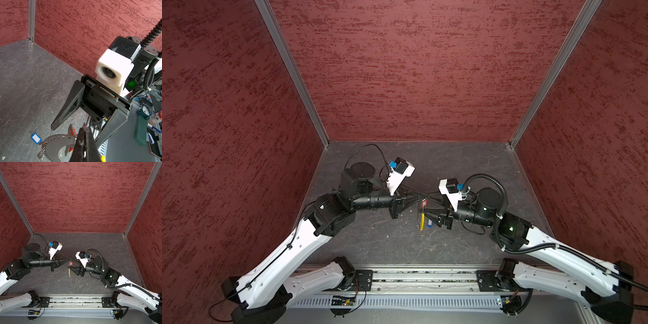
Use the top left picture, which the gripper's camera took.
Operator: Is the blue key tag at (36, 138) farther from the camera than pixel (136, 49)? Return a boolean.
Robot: true
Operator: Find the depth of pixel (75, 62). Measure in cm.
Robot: 82.0 cm
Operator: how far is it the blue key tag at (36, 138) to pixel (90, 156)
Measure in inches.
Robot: 16.4 in
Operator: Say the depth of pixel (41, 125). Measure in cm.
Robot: 42.9 cm
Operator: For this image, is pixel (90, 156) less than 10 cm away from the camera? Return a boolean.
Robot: true
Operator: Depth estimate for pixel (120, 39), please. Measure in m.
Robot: 0.100 m
